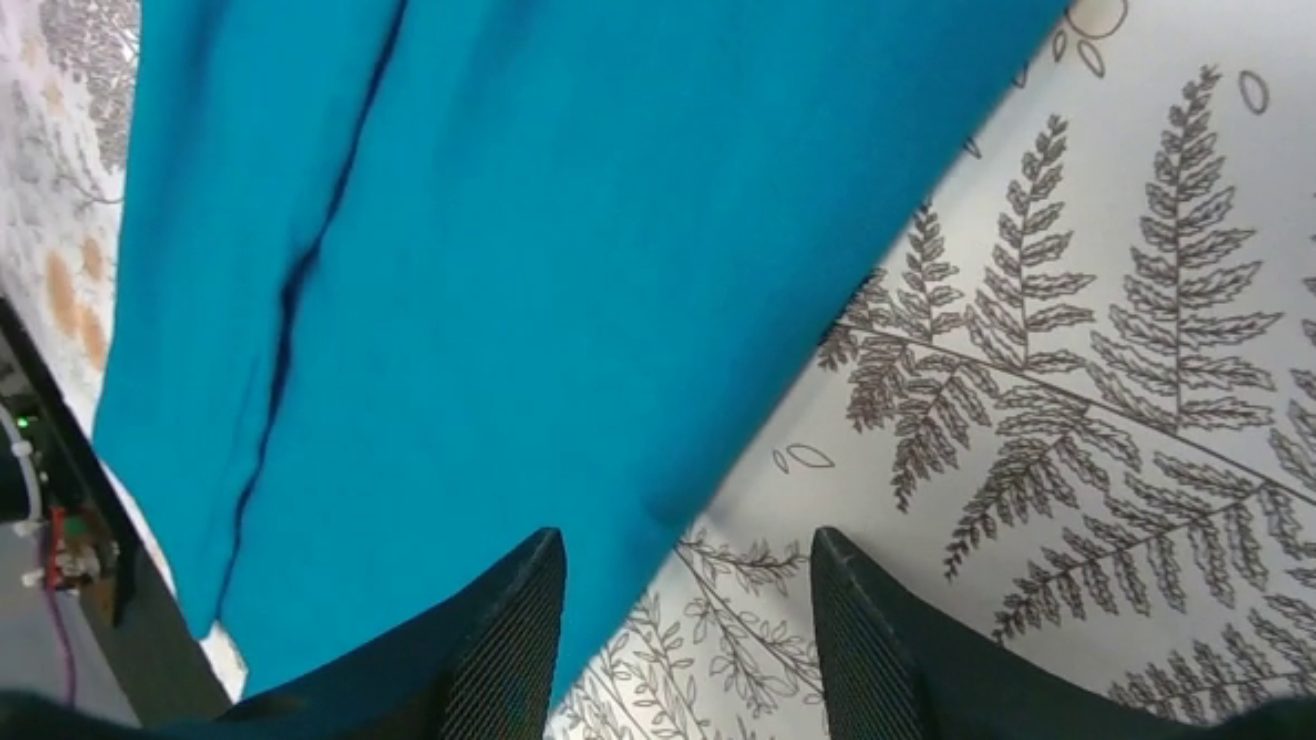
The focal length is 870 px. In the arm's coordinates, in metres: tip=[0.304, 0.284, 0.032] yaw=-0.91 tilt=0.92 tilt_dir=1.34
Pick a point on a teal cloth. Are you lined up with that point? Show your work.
Teal cloth: pixel (539, 169)
Going straight down, the gripper lands at: (746, 523)
Gap right in the image ≈ -0.047 m
Gap up in the image ≈ 0.065 m
Image right, in the arm's axes = (cos(yaw), sin(yaw)) = (cos(-0.91), sin(-0.91)) = (0.614, -0.790)
Image up, in the arm's axes = (-sin(yaw), cos(yaw)) = (0.790, 0.614)
Move = gap right × image right + gap up × image up = -0.047 × (0.614, -0.790) + 0.065 × (0.790, 0.614) = (0.022, 0.077) m
New position = tip + move = (0.304, 0.284) + (0.022, 0.077) = (0.326, 0.361) m
Length of the move = √(0.022² + 0.077²) = 0.080 m
Lined up (within 0.02 m)? 0.080 ≥ 0.02, so no
